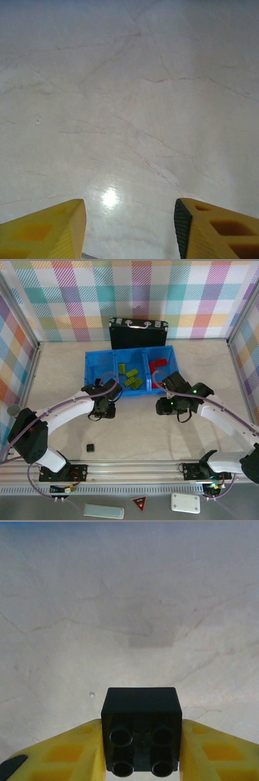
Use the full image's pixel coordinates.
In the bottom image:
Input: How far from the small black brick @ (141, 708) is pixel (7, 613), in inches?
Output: 5 in
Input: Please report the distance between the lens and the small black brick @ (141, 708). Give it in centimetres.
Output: 8 cm
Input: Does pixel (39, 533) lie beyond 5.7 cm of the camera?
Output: yes
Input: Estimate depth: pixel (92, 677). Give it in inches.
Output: 6 in
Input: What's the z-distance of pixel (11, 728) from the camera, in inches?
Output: 7 in
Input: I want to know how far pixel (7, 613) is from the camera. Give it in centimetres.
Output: 16 cm
